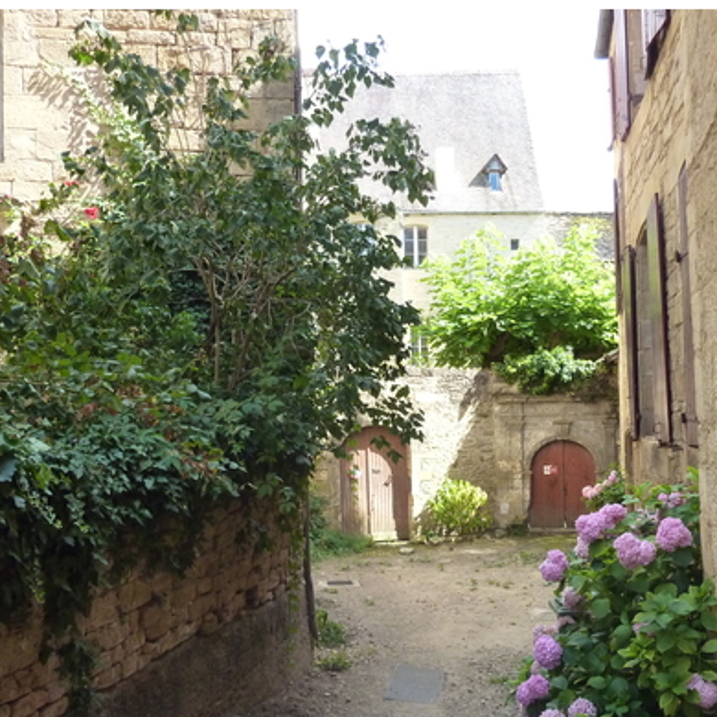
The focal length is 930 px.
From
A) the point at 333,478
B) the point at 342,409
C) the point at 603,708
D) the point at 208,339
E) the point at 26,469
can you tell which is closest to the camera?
the point at 26,469

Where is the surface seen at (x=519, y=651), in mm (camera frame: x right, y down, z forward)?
(1303, 2372, 7404)

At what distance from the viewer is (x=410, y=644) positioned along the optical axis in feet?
25.9

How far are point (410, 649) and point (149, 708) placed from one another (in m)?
3.59

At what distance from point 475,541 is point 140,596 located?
1016cm

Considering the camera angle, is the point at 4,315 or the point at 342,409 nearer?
the point at 4,315

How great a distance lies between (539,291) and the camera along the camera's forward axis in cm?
1518

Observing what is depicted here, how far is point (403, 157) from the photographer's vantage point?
567 centimetres

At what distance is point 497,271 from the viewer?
53.2 feet

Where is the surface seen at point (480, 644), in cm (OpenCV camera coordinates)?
(104, 243, 779)

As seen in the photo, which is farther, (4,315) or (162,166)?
(162,166)

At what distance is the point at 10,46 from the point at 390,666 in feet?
19.0

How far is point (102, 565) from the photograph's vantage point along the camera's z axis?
3.85 m

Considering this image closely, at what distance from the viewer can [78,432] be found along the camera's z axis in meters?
3.86

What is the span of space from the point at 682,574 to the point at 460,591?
659 cm

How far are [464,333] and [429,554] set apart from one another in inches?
160

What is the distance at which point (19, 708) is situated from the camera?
11.3 feet

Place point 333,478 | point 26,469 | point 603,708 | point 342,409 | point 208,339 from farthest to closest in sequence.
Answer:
1. point 333,478
2. point 208,339
3. point 342,409
4. point 603,708
5. point 26,469

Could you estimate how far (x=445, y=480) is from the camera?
47.8 ft

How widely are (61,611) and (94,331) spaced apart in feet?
5.20

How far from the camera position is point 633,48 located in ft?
21.8

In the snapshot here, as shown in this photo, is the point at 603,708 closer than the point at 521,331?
Yes

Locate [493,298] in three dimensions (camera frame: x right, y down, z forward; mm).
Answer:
(2229, -978, 15466)
